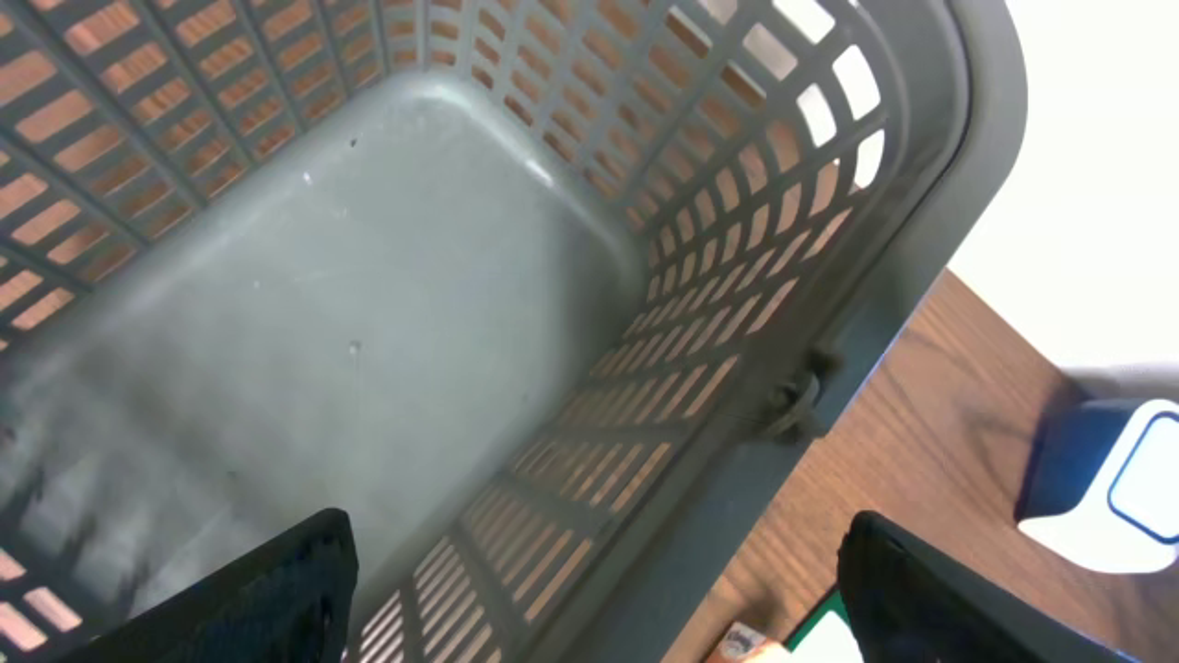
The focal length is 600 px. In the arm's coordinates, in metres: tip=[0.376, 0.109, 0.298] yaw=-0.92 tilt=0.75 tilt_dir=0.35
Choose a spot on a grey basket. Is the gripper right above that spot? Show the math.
Grey basket: pixel (505, 330)
Spot straight below the gripper: (469, 502)
Offset right in the image ≈ 0.018 m
Offset up in the image ≈ 0.107 m
Image right, in the arm's axes = (cos(yaw), sin(yaw)) = (cos(-0.92), sin(-0.92)) = (0.606, -0.796)
Image up, in the arm's axes = (-sin(yaw), cos(yaw)) = (0.796, 0.606)
Move = offset right * image right + offset up * image up = 0.018 * (0.606, -0.796) + 0.107 * (0.796, 0.606) = (0.096, 0.051) m
Goal = tip + move = (0.376, 0.109) + (0.096, 0.051) = (0.472, 0.160) m
Length of the move = sqrt(0.096^2 + 0.051^2) = 0.109 m
Lined up (within 0.02 m)? 0.109 >= 0.02, so no
